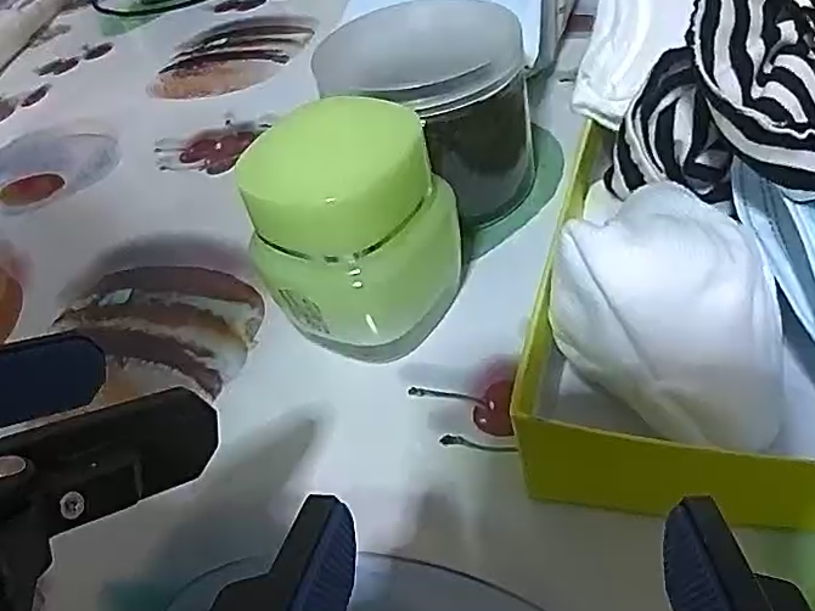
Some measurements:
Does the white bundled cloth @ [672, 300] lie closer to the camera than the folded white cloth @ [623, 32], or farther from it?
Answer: closer
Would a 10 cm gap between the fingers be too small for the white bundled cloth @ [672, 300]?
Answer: No.
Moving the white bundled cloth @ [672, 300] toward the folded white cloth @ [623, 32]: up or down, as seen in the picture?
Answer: up
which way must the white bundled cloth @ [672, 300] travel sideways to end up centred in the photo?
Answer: left
